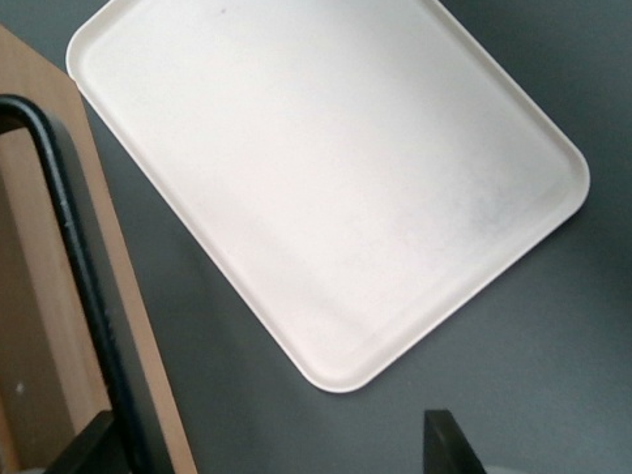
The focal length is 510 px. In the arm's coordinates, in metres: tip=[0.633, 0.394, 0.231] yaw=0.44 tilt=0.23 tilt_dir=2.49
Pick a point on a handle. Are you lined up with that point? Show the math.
Handle: at (75, 246)
Going straight down, the gripper lands at: (326, 336)
Error right in the picture: about -0.051 m
Error up in the picture: about 0.054 m
Picture right, in the arm's axes = (cos(yaw), sin(yaw)) = (cos(0.44), sin(0.44)) = (0.905, 0.426)
Picture up, in the arm's axes = (-sin(yaw), cos(yaw)) = (-0.426, 0.905)
Move = error right * picture right + error up * picture up = -0.051 * (0.905, 0.426) + 0.054 * (-0.426, 0.905) = (-0.069, 0.027) m
Goal = tip + move = (0.633, 0.394) + (-0.069, 0.027) = (0.564, 0.421) m
Distance to move = sqrt((-0.069)^2 + 0.027^2) = 0.074 m
Lined up (within 0.02 m)? 0.074 >= 0.02, so no
